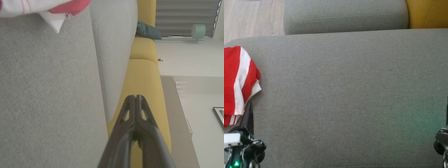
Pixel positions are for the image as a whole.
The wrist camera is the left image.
<question>Work out how far point <198, 23> is from the camera's viewpoint. I need it in meters. Roughly is fine. Format: JSON</question>
<answer>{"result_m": 3.4}</answer>
<question>Which one is less deep in the scene, point <124, 1> or point <182, 2>? Format: JSON</question>
<answer>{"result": "point <124, 1>"}</answer>
<question>Not the pixel distance, the real one: how far is point <201, 122> from point <46, 136>, in meters? Roughly is fine. Format: JSON</question>
<answer>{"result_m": 1.8}</answer>
<question>What's the depth to point <201, 122>, in meters? Roughly is fine. Format: JSON</question>
<answer>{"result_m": 1.6}</answer>
<question>I'd like the distance from the camera to point <171, 16>. I need it in meters. Roughly is fine. Format: JSON</question>
<answer>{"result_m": 3.4}</answer>
<question>Need depth of point <158, 115> from the camera. I need it in meters. Roughly is fine. Format: JSON</question>
<answer>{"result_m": 1.0}</answer>
<question>I want to know how far point <158, 115> is from point <124, 1>. I need it in meters. Roughly is fine. Format: JSON</question>
<answer>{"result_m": 0.9}</answer>
